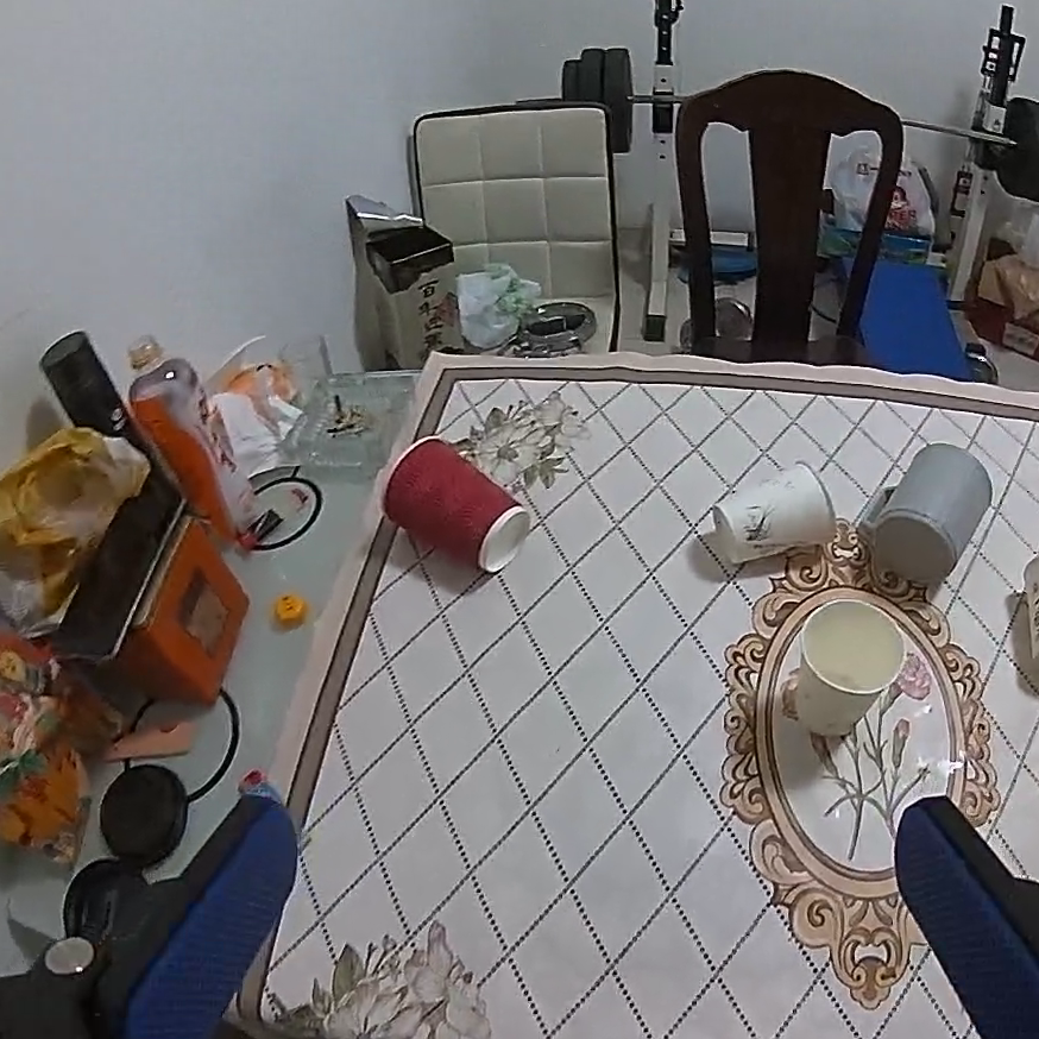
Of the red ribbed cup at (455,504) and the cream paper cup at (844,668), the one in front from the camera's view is the cream paper cup.
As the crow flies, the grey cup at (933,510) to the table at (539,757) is 379 millimetres.
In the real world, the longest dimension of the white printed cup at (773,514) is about 103 millimetres.
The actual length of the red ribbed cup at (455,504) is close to 134 millimetres.
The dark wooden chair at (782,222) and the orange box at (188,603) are 1209 millimetres apart.
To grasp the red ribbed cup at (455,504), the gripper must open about 87 millimetres.
